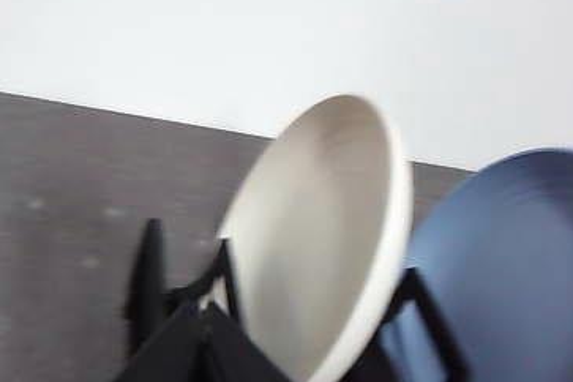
Centering the tool tip on the blue plate at pixel column 537, row 259 calls for a sideways translation of 22 cm to the right.
Depth-wise, along the approach, the blue plate at pixel column 537, row 259 lies in front of the fingers by 32 cm.
